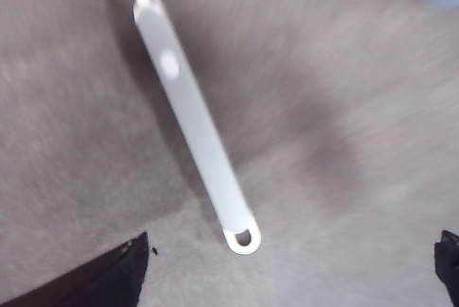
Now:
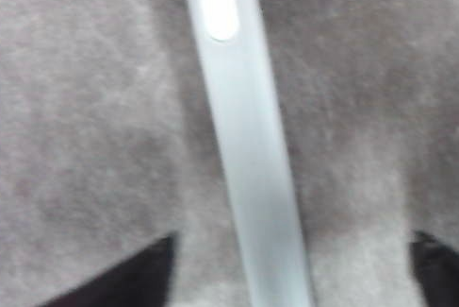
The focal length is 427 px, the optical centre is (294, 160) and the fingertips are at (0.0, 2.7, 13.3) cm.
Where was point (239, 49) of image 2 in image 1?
[181, 80]
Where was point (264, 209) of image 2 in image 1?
[203, 136]
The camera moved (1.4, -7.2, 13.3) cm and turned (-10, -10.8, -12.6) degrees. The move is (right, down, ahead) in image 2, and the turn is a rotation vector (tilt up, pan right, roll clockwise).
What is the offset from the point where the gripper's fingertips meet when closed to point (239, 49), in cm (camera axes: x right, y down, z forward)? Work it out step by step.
In image 1: (181, 80)
Lens distortion: small
Corrected for the turn = (181, 80) rotated by (10, 10.8, 12.6) degrees = (289, -12)
Shift in y = -12 − 49 = -61 px
Pixels from centre = -12 − 160 = -172 px
Depth = (focal length × move down − pixels from centre × move ahead) / shift = (427 × (-7.2) − (-172) × 13.3) / (-61) = (-3074.4 − (-2287.6)) / (-61) = -786.8 / (-61) = 12.9 cm
Right of the camera = (x − centre x) × depth / focal length = (239 − 294) × 12.9 / 427 = -1.7 cm
Down from the camera = (y − centre y) × depth / focal length = (49 − 160) × 12.9 / 427 = -3.4 cm
From the fingertips = (right, down, depth) − fingertips = (-1.7, -3.4, 12.9) − (0.0, 2.7, 13.3) = (-1.7, -6.1, -0.4) cm
Between the fingers? no
